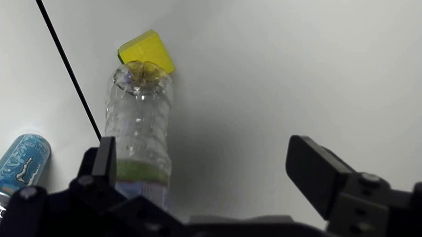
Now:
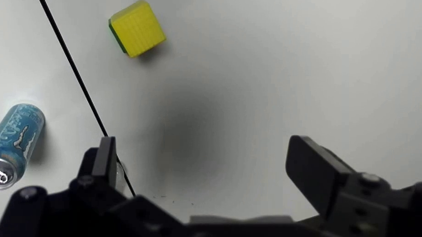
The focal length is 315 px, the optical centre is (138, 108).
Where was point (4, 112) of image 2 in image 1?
[9, 143]
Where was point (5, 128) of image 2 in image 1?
[9, 160]
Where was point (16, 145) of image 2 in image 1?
[19, 177]
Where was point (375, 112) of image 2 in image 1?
[399, 146]
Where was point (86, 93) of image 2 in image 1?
[94, 123]
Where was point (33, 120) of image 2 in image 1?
[38, 151]
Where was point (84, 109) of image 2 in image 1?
[91, 139]
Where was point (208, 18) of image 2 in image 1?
[219, 48]
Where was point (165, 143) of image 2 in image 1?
[175, 176]
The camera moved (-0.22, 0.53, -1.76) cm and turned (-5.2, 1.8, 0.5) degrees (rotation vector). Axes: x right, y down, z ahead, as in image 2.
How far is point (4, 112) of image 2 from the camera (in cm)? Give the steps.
Match in image 1: (9, 143)
Lens distortion: small
With the camera's turn undone = (9, 143) rotated by (5.2, -1.8, -0.5) degrees = (-2, 116)
Shift in x = -2 - 4 = -6 px, too small to triangulate
Depth ≈ 56.3 cm
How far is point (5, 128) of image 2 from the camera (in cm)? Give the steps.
Match in image 1: (9, 160)
Lens distortion: small
With the camera's turn undone = (9, 160) rotated by (5.2, -1.8, -0.5) degrees = (-1, 133)
Shift in x = -1 - 5 = -6 px, too small to triangulate
Depth ≈ 46.8 cm
